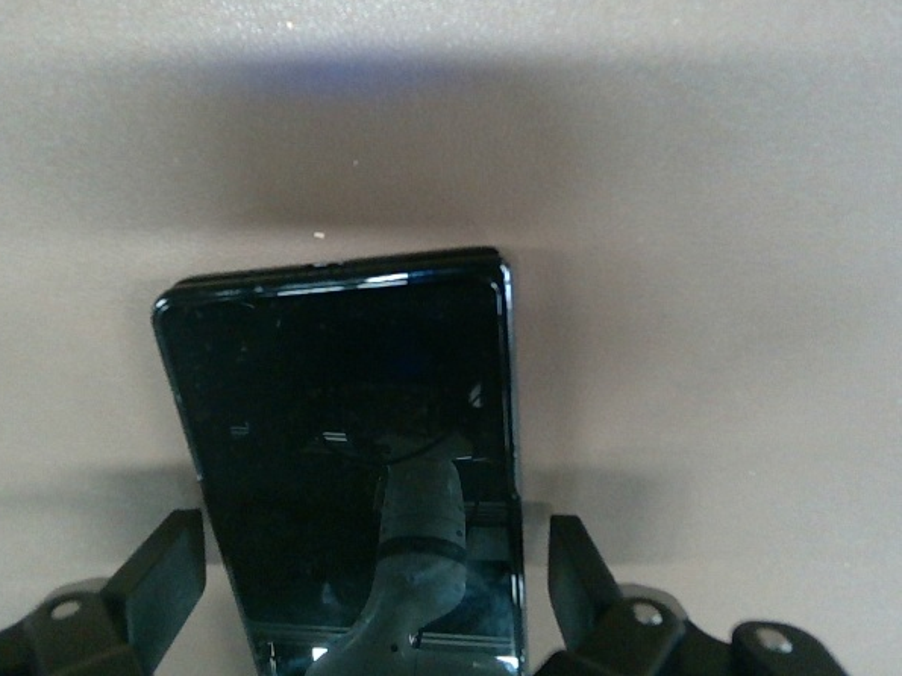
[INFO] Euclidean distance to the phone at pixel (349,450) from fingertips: 4.9 cm
